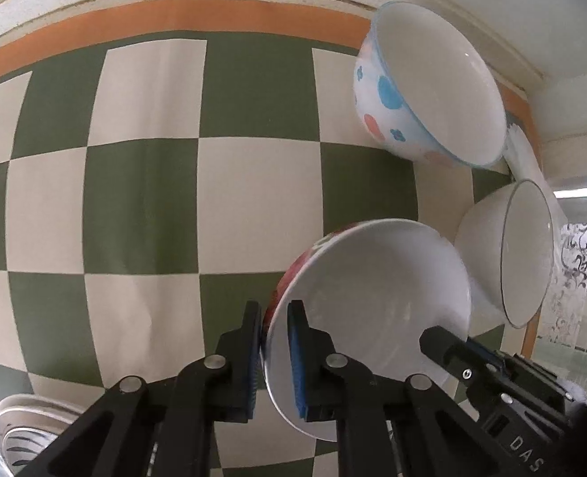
Prompt: Tell me the depth offset from the surface at (107,288) to the surface at (372,149).
a) 4.2 centimeters b) 2.3 centimeters c) 0.7 centimeters d) 1.3 centimeters
Response: a) 4.2 centimeters

Prompt: Where along the depth axis is the surface at (196,353), counting from the camera?
a) 23.9 centimeters b) 37.8 centimeters c) 15.1 centimeters d) 9.6 centimeters
Response: c) 15.1 centimeters

Prompt: Give me the depth of the surface at (271,125).
a) 71.3 centimeters b) 16.0 centimeters c) 33.8 centimeters
Response: b) 16.0 centimeters

Prompt: Does the surface at (493,160) sit beyond the 20 centimeters mark from the camera?
a) No b) Yes
Response: a) No

Prompt: Depth of the surface at (499,323) from the viewer?
a) 14.5 centimeters b) 23.3 centimeters
Response: b) 23.3 centimeters

